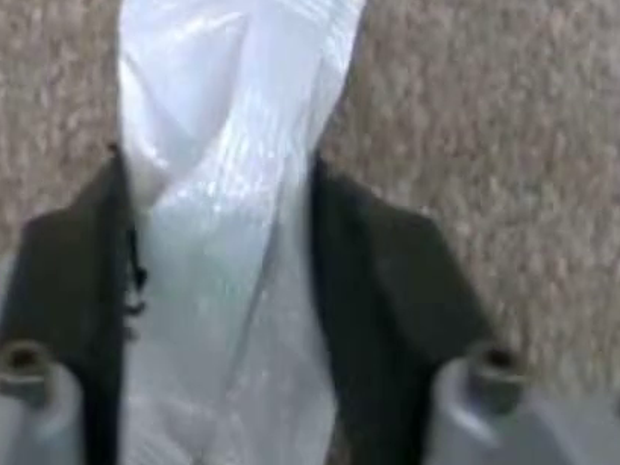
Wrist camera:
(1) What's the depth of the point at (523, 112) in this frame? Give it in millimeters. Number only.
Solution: 140
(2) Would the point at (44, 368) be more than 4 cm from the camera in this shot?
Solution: Yes.
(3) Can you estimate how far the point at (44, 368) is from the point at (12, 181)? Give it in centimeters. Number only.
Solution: 6.4
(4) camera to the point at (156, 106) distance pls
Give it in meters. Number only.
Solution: 0.116
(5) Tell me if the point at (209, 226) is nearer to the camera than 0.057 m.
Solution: No.
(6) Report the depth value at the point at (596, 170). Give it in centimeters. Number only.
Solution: 13.9
